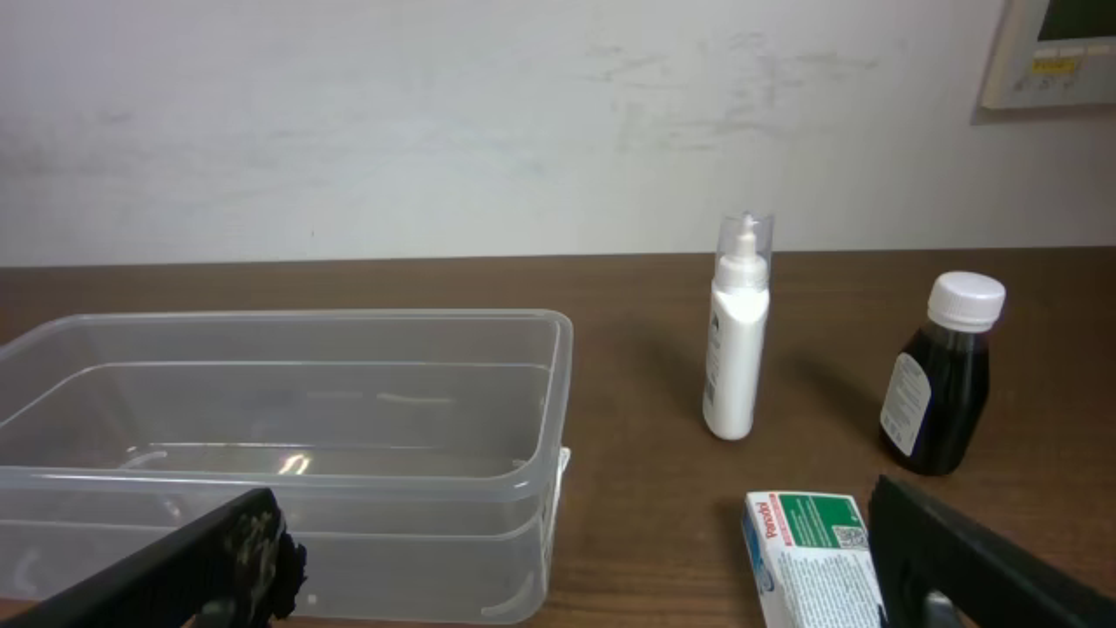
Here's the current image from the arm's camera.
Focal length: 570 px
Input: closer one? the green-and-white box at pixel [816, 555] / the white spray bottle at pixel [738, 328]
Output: the green-and-white box
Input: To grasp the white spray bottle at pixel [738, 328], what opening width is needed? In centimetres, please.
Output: around 2.9 centimetres
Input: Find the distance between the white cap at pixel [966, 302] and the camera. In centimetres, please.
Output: around 27.5 centimetres
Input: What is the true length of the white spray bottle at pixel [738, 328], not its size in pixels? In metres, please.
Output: around 0.138 metres
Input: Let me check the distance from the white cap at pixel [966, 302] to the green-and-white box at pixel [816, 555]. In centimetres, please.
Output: around 14.5 centimetres
